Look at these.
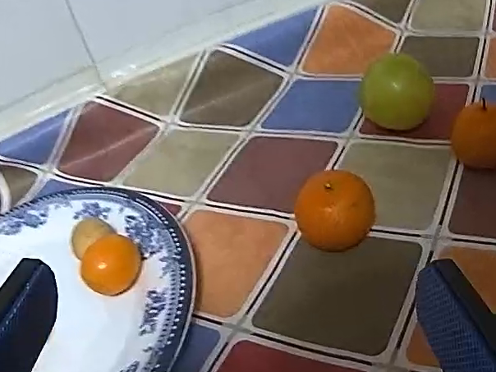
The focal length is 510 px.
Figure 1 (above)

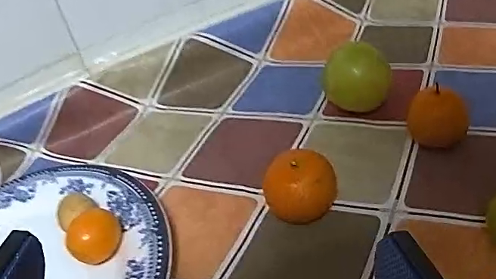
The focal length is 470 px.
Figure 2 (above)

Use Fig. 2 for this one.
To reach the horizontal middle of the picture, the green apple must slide left.
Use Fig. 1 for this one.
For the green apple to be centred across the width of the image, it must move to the left.
